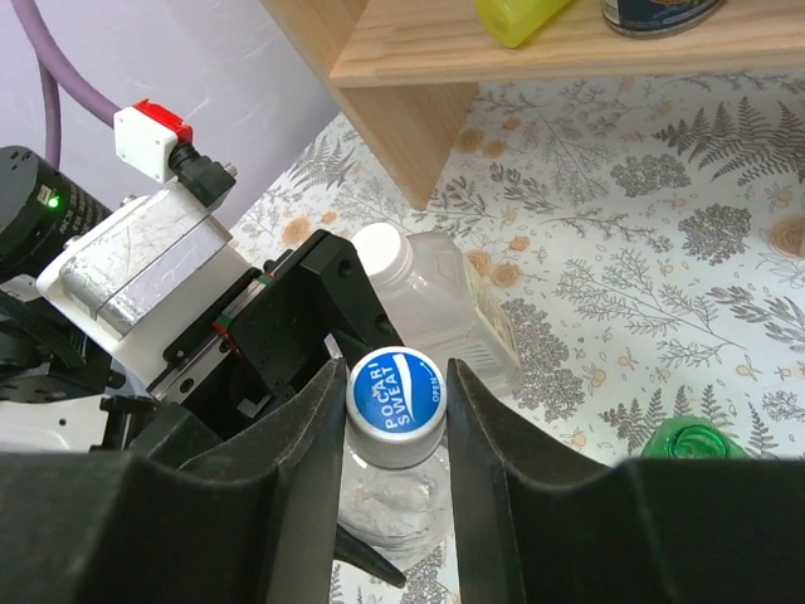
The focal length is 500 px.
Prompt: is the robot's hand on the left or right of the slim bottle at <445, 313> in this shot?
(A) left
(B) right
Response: A

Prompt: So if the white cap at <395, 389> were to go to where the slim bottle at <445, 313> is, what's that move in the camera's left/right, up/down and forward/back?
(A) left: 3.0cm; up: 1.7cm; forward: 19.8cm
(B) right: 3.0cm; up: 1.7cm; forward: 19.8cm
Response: B

